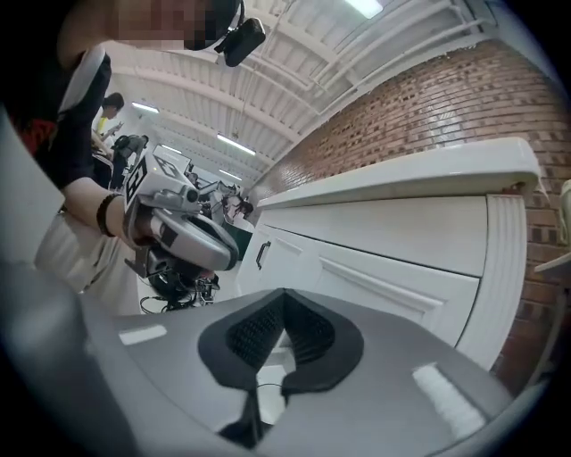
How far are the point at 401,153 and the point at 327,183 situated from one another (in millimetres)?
769

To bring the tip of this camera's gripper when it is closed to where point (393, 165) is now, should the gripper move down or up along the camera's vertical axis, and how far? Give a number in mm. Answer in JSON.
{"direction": "up", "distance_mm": 145}

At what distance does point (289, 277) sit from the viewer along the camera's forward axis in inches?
14.52

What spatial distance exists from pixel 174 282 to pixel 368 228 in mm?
1106

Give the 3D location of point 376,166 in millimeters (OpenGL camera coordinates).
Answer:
(150, 100, -187)

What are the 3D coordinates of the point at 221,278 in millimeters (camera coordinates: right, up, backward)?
(-707, -572, -1343)

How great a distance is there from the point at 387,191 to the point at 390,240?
0.076 meters

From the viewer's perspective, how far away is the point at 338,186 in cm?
25.5

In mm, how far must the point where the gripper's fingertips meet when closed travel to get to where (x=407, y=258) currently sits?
169

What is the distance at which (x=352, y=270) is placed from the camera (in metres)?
0.204

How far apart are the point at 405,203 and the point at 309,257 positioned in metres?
0.226

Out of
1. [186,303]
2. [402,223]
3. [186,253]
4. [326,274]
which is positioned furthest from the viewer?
[186,303]

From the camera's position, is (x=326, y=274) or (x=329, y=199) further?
(x=329, y=199)

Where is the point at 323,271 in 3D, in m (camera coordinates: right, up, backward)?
(0.076, -0.092, -0.262)

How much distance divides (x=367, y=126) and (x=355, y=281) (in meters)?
1.395

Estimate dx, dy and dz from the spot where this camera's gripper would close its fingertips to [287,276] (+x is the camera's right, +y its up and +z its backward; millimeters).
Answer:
(11, -91, -272)

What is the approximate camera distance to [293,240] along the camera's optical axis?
0.411 meters

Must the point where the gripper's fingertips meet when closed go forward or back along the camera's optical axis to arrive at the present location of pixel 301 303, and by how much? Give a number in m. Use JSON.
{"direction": "back", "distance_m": 0.023}

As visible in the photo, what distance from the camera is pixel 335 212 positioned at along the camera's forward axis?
11.46 inches

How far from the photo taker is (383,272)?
160mm

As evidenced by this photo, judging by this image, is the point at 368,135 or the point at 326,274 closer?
the point at 326,274

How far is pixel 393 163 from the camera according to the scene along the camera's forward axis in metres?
0.160

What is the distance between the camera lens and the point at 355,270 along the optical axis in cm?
20.0

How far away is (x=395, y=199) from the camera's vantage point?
0.177 metres

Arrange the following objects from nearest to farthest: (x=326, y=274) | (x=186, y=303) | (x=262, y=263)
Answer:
(x=326, y=274), (x=262, y=263), (x=186, y=303)

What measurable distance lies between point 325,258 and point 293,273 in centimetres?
12.6

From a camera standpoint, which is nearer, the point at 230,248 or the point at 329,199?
the point at 230,248
